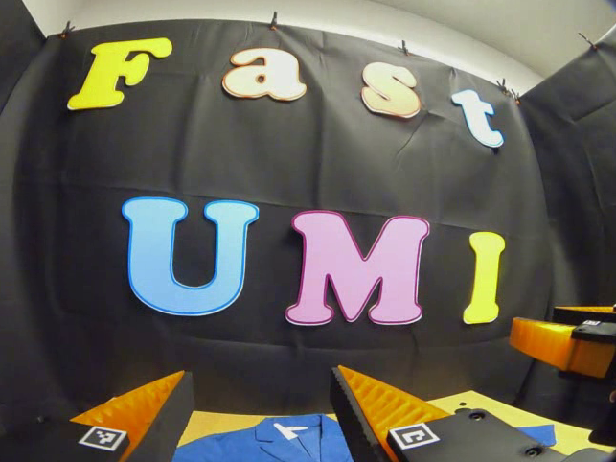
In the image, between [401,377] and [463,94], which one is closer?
[401,377]

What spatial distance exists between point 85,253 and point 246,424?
745 mm

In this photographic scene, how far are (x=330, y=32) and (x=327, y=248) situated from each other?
40.49 inches

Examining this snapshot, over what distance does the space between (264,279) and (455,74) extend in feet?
4.475

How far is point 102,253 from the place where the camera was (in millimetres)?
717

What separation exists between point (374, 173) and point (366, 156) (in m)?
0.068

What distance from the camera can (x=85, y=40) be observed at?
2.493 feet

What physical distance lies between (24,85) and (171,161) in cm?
73.6

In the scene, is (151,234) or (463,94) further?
(463,94)

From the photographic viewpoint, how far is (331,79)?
998 mm

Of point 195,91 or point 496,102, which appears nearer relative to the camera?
point 195,91

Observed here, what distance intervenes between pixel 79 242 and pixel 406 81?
1358 millimetres

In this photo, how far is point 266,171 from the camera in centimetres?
86.8

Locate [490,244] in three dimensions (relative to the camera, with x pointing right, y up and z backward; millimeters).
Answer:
(721, -55, -1047)

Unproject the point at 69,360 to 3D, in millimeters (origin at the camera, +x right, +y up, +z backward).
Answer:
(-713, -460, -647)

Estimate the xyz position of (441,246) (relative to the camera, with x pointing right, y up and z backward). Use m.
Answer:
(0.460, -0.058, -0.983)

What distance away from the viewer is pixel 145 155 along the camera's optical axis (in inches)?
30.64

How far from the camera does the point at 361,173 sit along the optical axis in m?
0.940

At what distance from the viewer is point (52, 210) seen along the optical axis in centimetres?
68.9

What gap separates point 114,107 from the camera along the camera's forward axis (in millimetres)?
772

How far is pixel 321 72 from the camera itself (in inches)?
38.86
